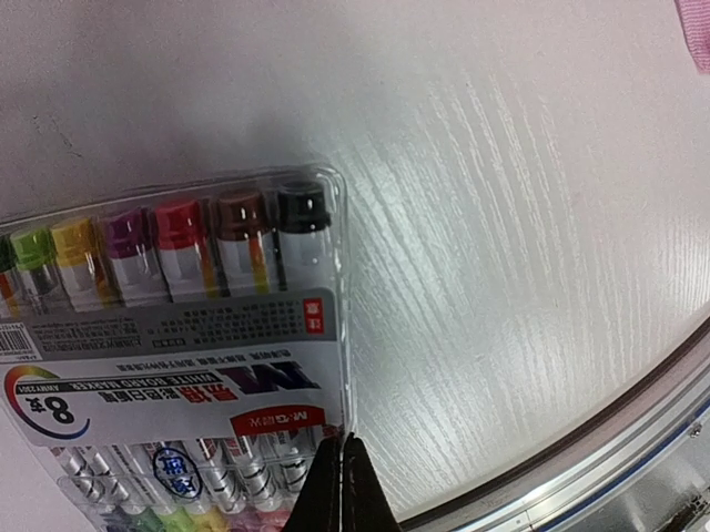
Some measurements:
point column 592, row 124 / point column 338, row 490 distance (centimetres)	10.7
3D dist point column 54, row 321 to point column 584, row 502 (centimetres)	24.6
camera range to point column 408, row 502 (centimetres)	13.2
